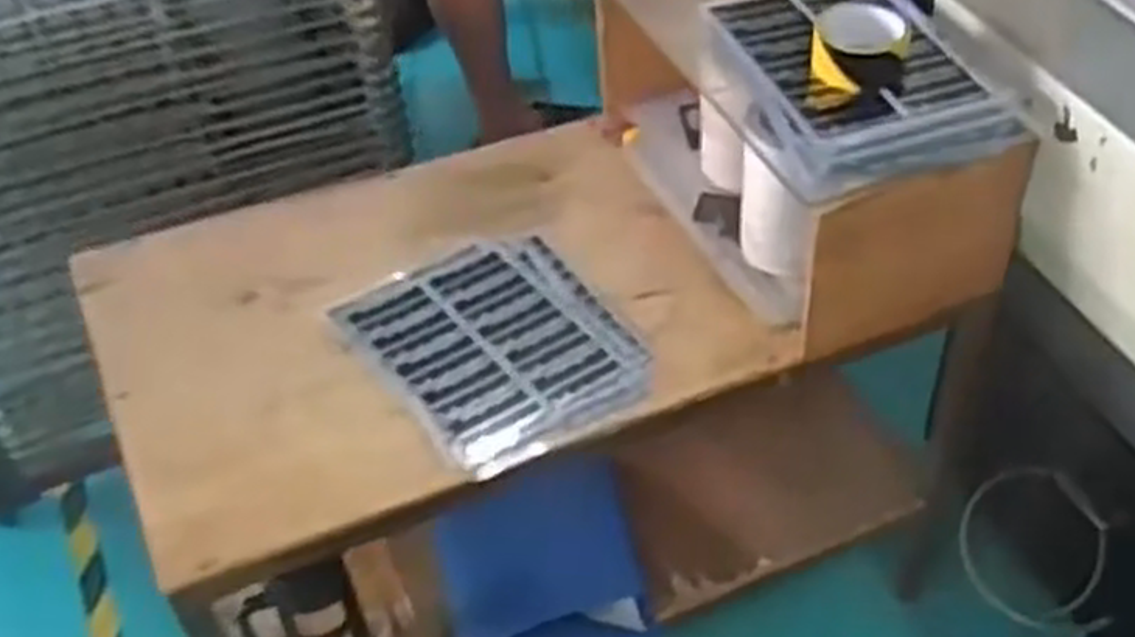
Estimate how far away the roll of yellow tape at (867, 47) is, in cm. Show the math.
Endpoints: (811, 46), (909, 46)
Physical size ≈ 9.4 cm
Apparent size = 909 − 811 = 98 px
Focal length ≈ 1180 px
Distance = focal length × physical size ÷ apparent size = 1180 × 9.4 ÷ 98 = 113.2 cm
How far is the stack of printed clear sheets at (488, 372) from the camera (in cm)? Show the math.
Endpoints: (409, 271), (563, 446)
Physical size ≈ 24.0 cm
Apparent size = √((563 − 409)² + (446 − 271)²) = 233 px
Distance = focal length × physical size ÷ apparent size = 1180 × 24.0 ÷ 233 = 121.5 cm
